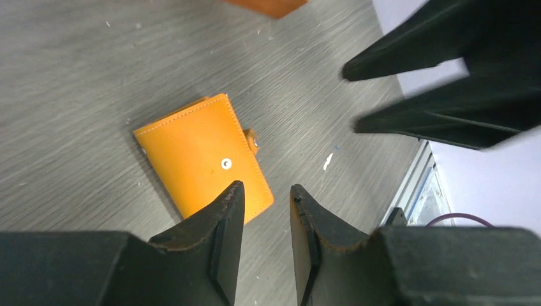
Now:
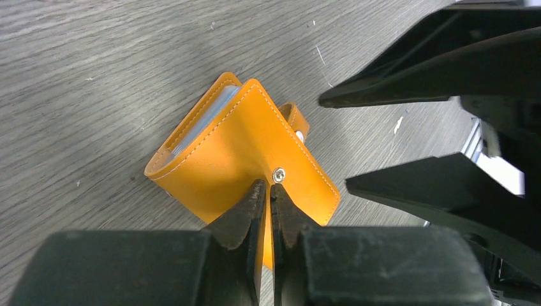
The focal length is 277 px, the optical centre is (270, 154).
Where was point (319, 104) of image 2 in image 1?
moved
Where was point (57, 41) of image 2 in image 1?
out of view
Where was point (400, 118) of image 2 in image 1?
[330, 155]
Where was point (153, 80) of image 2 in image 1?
[77, 173]
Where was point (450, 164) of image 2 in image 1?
moved
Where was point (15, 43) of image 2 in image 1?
out of view
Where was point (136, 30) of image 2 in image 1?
[61, 139]
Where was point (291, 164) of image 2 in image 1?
moved
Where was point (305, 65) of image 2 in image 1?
hidden
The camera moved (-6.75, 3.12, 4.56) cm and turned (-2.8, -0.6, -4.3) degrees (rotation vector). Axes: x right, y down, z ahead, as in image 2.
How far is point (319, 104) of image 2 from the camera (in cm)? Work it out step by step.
In image 1: it moved, so can't triangulate
Depth by eye ≈ 16.3 cm
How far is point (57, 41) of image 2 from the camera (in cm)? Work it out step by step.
In image 1: out of view, so can't triangulate
Depth by eye ≈ 11.1 cm
